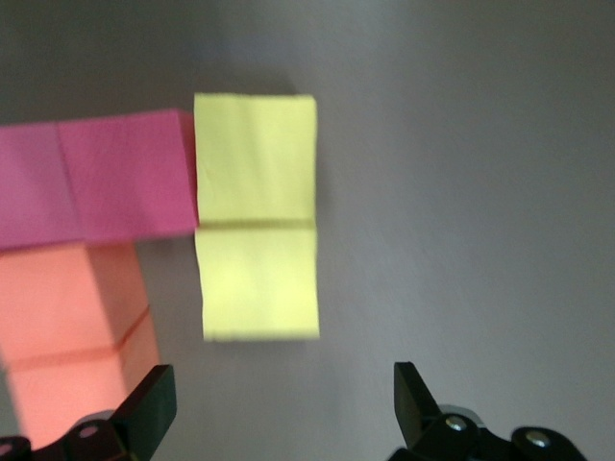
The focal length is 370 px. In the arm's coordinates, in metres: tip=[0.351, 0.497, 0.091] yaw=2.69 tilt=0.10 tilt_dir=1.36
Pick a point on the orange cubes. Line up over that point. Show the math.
Orange cubes: pixel (77, 345)
Going straight down, the gripper lands at: (287, 329)
Offset right in the picture ≈ -0.114 m
Offset up in the picture ≈ -0.008 m
Picture right, in the arm's axes = (cos(yaw), sin(yaw)) = (cos(2.69), sin(2.69)) = (-0.900, 0.436)
Picture up, in the arm's axes = (-sin(yaw), cos(yaw)) = (-0.436, -0.900)
Move = offset right × picture right + offset up × picture up = -0.114 × (-0.900, 0.436) + (-0.008) × (-0.436, -0.900) = (0.106, -0.043) m
Goal = tip + move = (0.351, 0.497) + (0.106, -0.043) = (0.457, 0.454) m
Distance to move = √(0.106² + (-0.043)²) = 0.114 m
Lined up before moving (within 0.02 m)? 0.114 ≥ 0.02, so no
